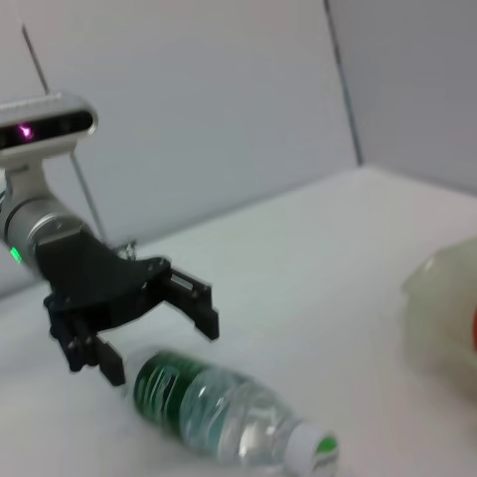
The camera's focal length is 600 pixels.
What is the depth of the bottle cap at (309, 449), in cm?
34.6
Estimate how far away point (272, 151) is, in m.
0.891
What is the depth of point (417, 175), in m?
0.798
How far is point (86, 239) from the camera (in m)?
0.430
